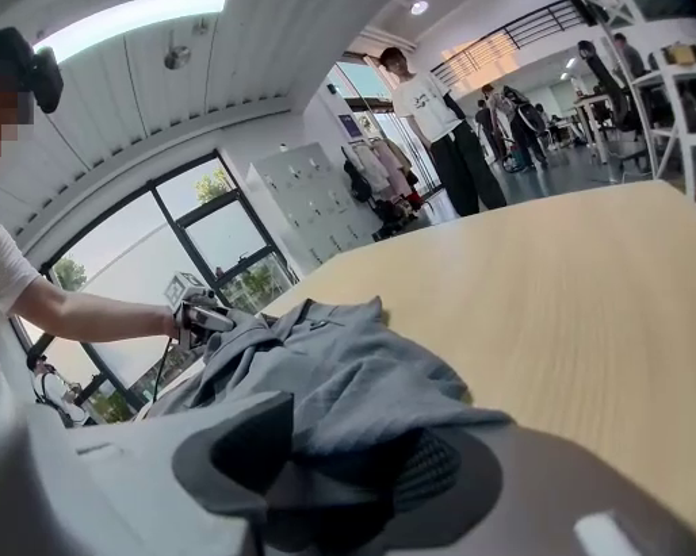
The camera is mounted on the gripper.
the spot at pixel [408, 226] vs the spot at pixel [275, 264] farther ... The spot at pixel [408, 226]
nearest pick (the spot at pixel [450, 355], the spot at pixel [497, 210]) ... The spot at pixel [450, 355]
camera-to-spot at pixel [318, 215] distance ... 7.1 feet
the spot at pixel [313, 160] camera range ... 7.2 feet
